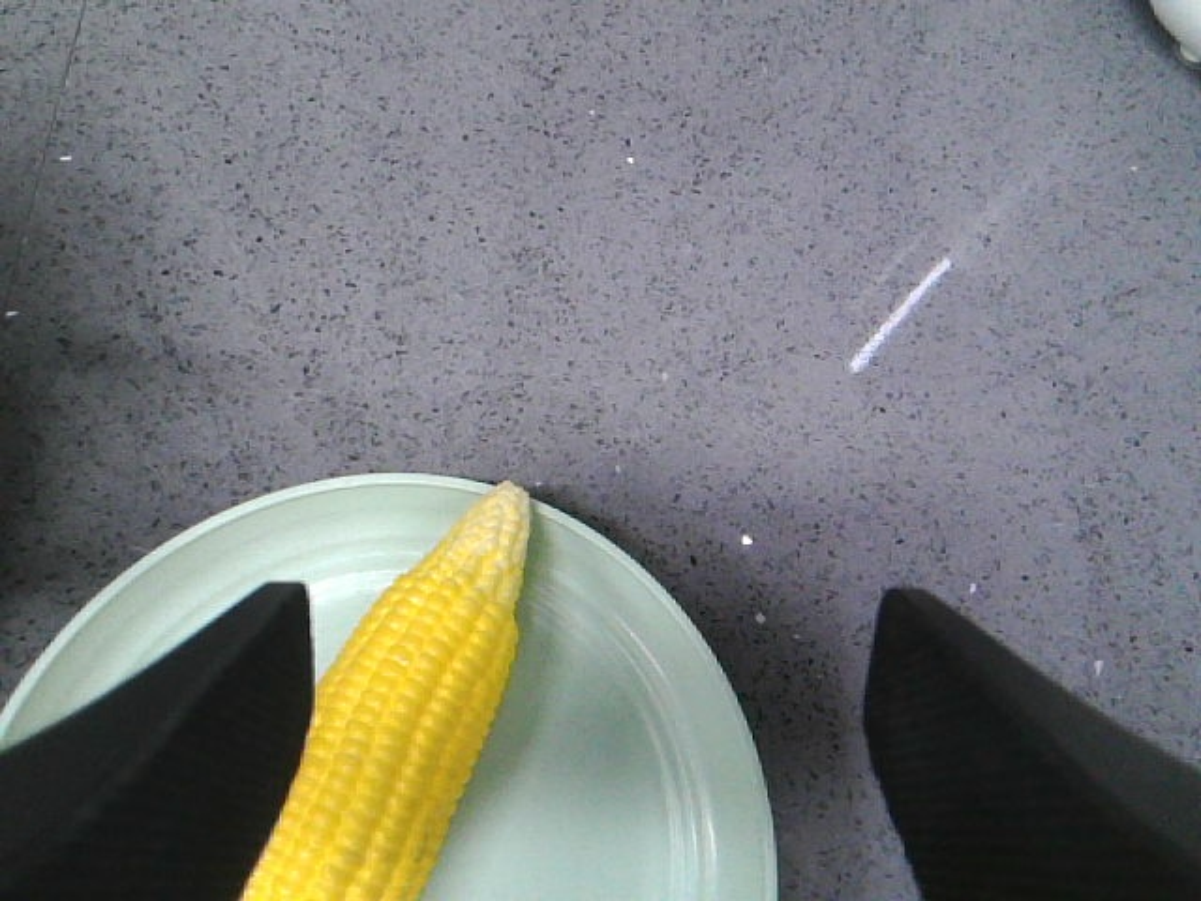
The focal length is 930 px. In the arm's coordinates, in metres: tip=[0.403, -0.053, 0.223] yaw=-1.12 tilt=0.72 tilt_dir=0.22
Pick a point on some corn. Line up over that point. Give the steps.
Corn: pixel (410, 693)
Spot straight below the gripper: (492, 695)
Gap right in the image ≈ -0.020 m
Gap up in the image ≈ 0.000 m
Image right, in the arm's axes = (cos(yaw), sin(yaw)) = (cos(-1.12), sin(-1.12)) = (0.436, -0.900)
Image up, in the arm's axes = (-sin(yaw), cos(yaw)) = (0.900, 0.436)
Move = gap right × image right + gap up × image up = -0.020 × (0.436, -0.900) + 0.000 × (0.900, 0.436) = (-0.009, 0.018) m
New position = tip + move = (0.403, -0.053) + (-0.009, 0.018) = (0.394, -0.035) m
Distance to move = √((-0.009)² + 0.018²) = 0.02012 m
Already lined up (within 0.02 m)? 0.02012 ≥ 0.02, so no
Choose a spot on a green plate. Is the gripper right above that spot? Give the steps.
Green plate: pixel (614, 789)
Spot straight below the gripper: (492, 695)
Gap right in the image ≈ 0.037 m
Gap up in the image ≈ -0.023 m
Image right, in the arm's axes = (cos(yaw), sin(yaw)) = (cos(-1.12), sin(-1.12)) = (0.436, -0.900)
Image up, in the arm's axes = (-sin(yaw), cos(yaw)) = (0.900, 0.436)
Move = gap right × image right + gap up × image up = 0.037 × (0.436, -0.900) + (-0.023) × (0.900, 0.436) = (-0.005, -0.043) m
New position = tip + move = (0.403, -0.053) + (-0.005, -0.043) = (0.398, -0.096) m
Distance to move = √((-0.005)² + (-0.043)²) = 0.043 m
Lined up (within 0.02 m)? 0.043 ≥ 0.02, so no
